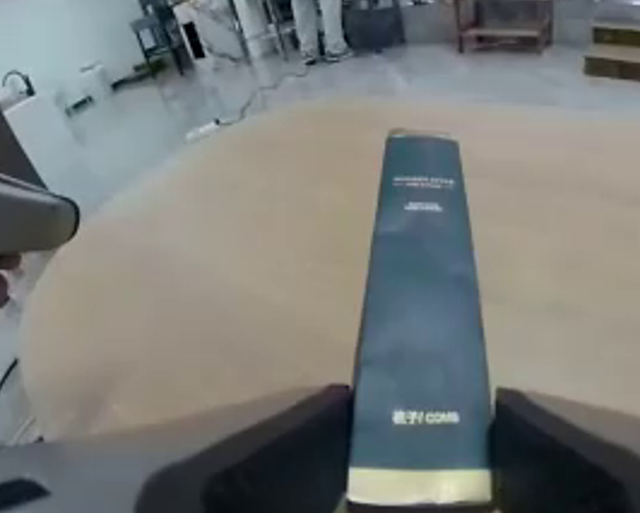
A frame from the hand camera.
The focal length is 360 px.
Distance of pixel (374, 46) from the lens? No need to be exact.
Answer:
274cm
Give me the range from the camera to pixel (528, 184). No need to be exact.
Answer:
25cm
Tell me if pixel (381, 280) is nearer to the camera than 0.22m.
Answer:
Yes
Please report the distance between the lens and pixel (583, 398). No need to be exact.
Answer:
13cm
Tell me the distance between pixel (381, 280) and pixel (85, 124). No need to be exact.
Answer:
472cm
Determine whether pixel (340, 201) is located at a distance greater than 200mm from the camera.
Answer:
Yes
